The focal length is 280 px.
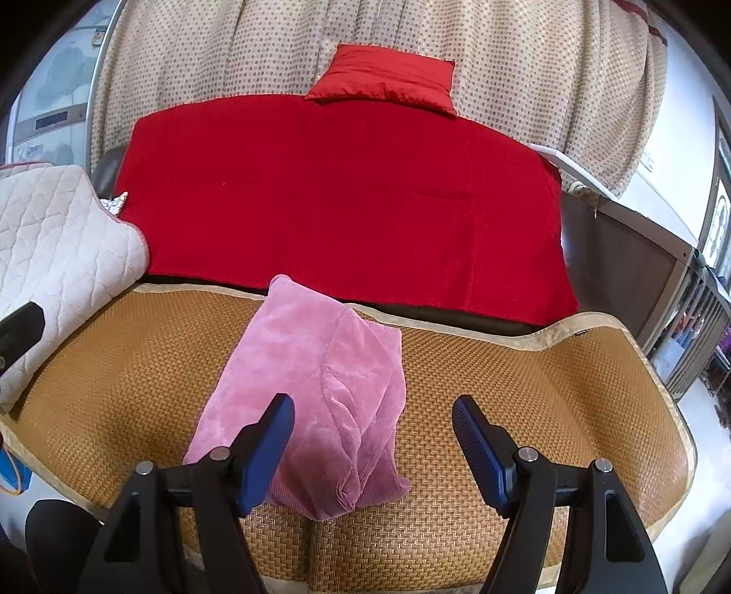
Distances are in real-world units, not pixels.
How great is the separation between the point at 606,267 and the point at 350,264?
0.870 m

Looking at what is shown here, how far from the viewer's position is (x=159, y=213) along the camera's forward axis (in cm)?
56.7

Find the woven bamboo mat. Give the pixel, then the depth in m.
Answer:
(526, 379), 0.501 m

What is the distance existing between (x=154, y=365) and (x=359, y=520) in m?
0.366

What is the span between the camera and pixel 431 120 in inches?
23.75

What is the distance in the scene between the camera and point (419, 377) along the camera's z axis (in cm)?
45.6

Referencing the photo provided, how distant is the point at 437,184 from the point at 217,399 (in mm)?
634

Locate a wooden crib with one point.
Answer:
(676, 283)

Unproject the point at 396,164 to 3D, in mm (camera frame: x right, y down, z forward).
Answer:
(64, -379, 608)

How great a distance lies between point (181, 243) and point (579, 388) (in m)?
0.986

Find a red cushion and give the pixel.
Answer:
(389, 76)

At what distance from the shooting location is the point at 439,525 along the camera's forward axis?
0.255m

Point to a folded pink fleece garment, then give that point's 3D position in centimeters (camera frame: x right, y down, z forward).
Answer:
(315, 379), at (-5.6, 6.1, 28.6)

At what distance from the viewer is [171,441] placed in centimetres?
26.2

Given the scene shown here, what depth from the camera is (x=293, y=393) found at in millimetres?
269

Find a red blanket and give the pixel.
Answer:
(343, 206)

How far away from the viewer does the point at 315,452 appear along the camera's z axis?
220mm

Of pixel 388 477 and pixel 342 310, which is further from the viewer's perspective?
pixel 342 310

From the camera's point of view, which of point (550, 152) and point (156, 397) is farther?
point (550, 152)

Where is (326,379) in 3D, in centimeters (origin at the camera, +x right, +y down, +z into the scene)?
(-4.5, 6.1, 28.7)

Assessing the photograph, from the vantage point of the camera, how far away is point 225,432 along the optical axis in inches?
9.18

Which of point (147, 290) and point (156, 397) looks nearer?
point (156, 397)
